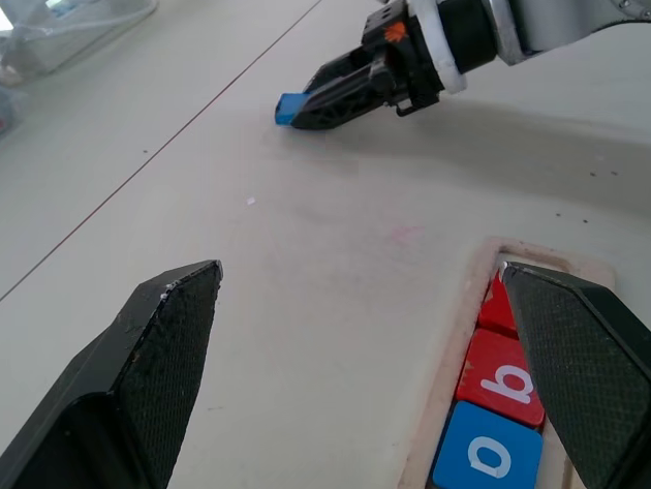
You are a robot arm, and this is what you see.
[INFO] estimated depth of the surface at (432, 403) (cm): 16
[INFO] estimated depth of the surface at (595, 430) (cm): 7
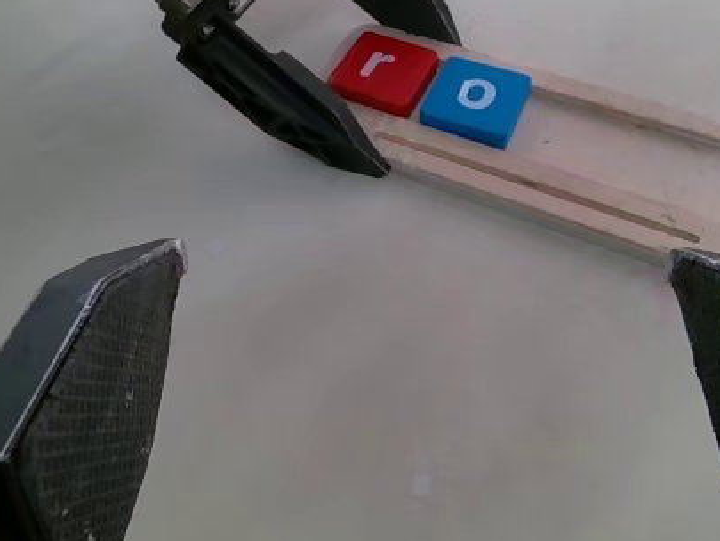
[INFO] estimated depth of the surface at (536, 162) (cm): 23
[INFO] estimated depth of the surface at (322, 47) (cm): 27
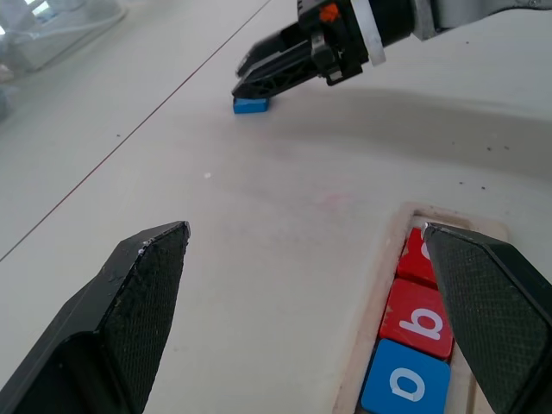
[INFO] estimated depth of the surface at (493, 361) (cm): 7
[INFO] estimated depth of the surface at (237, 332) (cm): 17
